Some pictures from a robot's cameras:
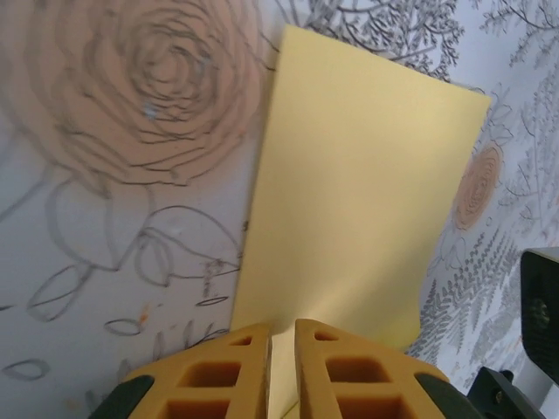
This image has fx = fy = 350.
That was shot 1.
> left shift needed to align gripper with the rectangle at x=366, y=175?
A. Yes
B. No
B
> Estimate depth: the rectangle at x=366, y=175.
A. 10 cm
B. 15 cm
A
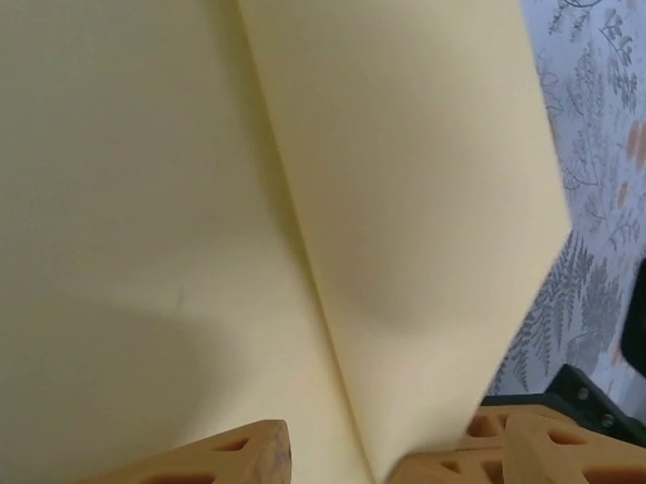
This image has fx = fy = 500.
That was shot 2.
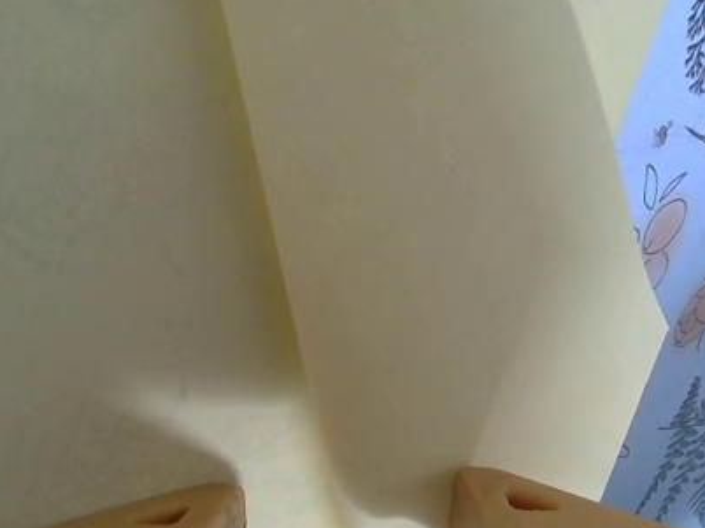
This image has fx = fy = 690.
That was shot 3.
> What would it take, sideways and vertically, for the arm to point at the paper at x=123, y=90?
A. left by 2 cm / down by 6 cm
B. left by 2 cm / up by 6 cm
B
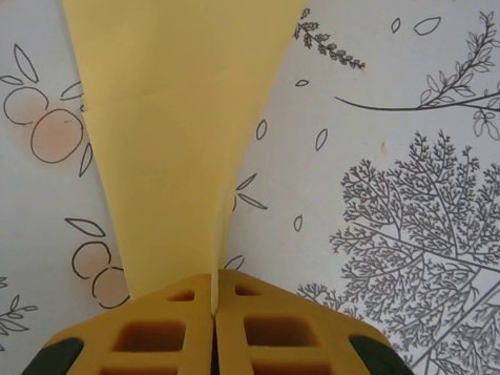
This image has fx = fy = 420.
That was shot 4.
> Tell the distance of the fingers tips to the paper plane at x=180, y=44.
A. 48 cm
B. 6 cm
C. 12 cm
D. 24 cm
B
